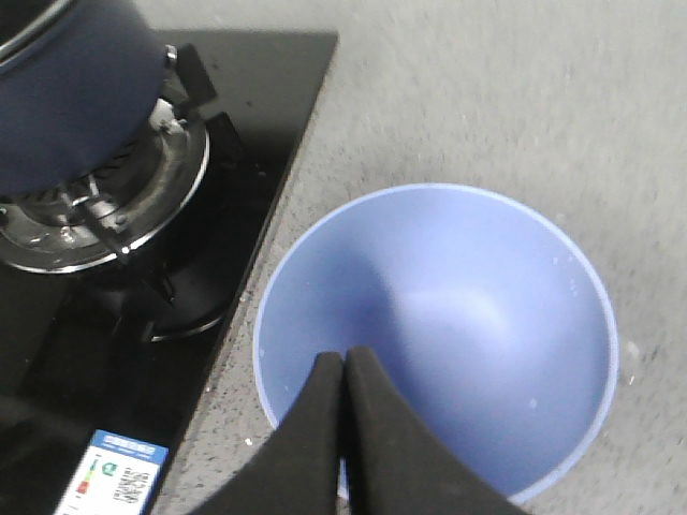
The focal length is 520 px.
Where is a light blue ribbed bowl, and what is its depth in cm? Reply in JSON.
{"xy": [483, 310], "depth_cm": 28.4}
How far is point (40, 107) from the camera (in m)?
0.267
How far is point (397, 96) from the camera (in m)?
0.404
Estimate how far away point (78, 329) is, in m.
0.334
